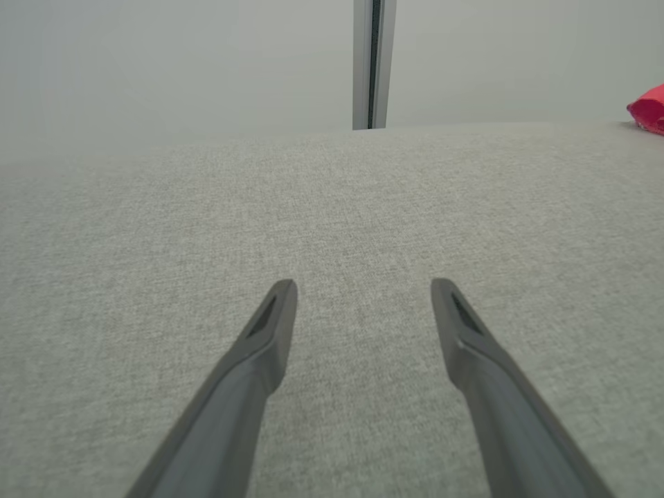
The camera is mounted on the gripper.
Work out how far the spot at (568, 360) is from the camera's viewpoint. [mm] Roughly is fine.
108
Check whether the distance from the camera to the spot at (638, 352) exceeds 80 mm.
yes
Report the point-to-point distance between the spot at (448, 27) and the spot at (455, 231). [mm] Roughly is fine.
529
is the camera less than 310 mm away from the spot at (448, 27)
no
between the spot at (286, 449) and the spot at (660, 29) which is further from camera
spot at (660, 29)
